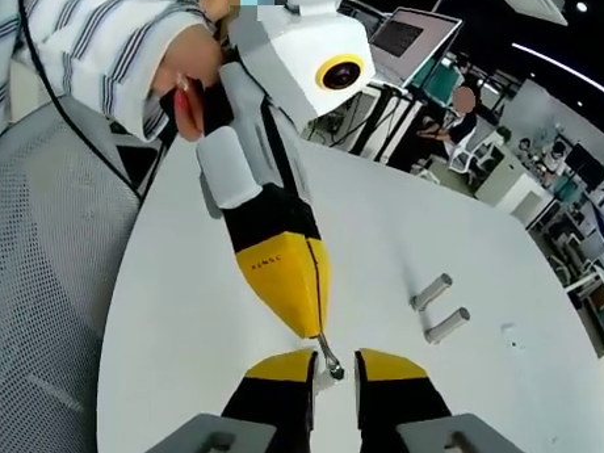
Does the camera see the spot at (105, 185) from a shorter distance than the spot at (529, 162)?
Yes
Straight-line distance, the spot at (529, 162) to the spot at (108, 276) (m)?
4.816 metres
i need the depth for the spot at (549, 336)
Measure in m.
0.414 metres
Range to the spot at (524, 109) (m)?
3.957 metres
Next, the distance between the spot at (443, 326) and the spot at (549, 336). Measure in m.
0.433 metres
